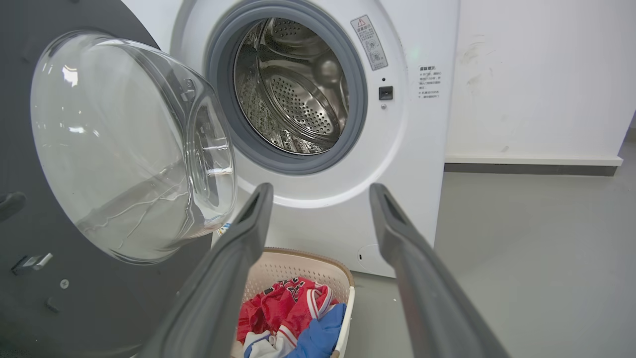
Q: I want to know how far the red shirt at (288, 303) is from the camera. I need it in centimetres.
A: ~52.5 cm
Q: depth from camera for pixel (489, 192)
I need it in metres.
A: ~0.891 m
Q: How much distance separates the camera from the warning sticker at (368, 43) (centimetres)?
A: ~38.0 cm
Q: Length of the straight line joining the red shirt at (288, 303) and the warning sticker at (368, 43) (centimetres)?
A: ~52.1 cm
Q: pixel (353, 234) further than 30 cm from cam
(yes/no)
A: yes
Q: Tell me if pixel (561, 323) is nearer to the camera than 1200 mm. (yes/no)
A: yes
